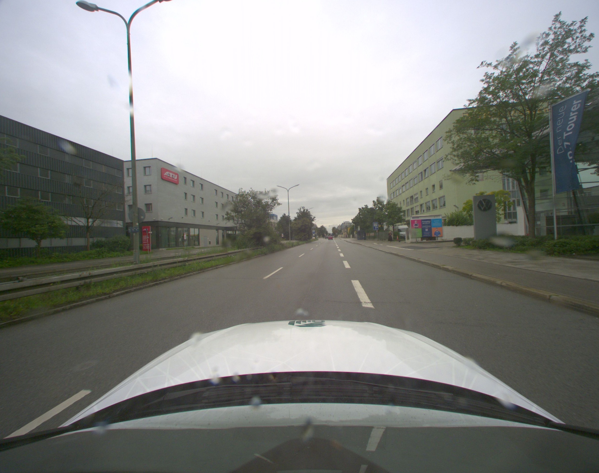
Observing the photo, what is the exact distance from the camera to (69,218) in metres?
19.8

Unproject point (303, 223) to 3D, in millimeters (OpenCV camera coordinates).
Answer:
(-14, -2623, 52150)

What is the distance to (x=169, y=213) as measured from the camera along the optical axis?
40.1m

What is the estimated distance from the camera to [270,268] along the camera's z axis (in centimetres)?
1076

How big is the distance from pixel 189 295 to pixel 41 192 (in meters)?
27.4

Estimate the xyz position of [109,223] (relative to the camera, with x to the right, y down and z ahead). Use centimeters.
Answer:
(-2090, -128, 2415)

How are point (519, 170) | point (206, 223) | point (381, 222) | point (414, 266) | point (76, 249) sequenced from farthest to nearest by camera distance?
point (206, 223) → point (381, 222) → point (76, 249) → point (519, 170) → point (414, 266)

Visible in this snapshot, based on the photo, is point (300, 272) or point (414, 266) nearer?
point (300, 272)

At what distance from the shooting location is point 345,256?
670 inches

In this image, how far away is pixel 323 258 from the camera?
15200 millimetres

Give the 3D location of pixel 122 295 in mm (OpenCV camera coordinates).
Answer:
(-4886, 1602, 6038)

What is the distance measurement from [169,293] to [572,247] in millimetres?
16169

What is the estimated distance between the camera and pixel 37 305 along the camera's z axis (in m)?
4.56

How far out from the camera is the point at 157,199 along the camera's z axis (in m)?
37.4

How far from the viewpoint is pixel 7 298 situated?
4410 mm

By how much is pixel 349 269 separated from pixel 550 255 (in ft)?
30.6

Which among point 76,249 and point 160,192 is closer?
point 76,249

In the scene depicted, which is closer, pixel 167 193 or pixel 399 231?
pixel 399 231

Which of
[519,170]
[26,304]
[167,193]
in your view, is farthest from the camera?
[167,193]

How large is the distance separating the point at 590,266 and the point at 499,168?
8370 mm

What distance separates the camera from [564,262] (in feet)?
28.3

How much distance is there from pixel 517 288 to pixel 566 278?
175 cm

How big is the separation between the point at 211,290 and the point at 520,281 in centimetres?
887
